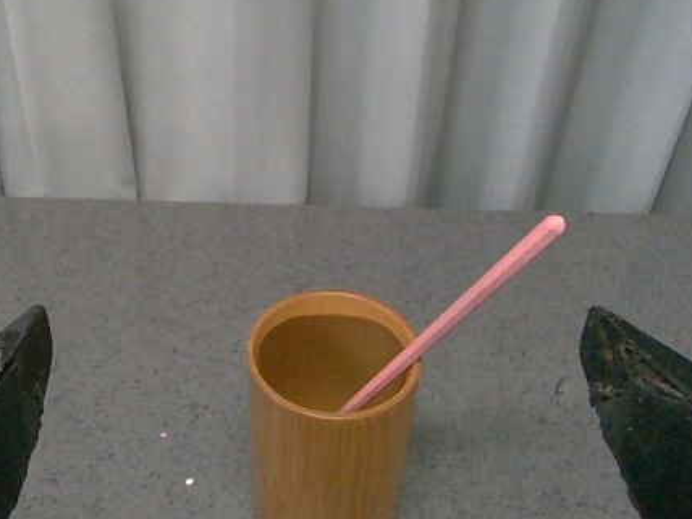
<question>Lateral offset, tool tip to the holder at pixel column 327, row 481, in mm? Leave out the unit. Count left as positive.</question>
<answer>-27</answer>
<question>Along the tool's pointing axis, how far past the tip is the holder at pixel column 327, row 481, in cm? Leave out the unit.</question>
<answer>11.0</answer>
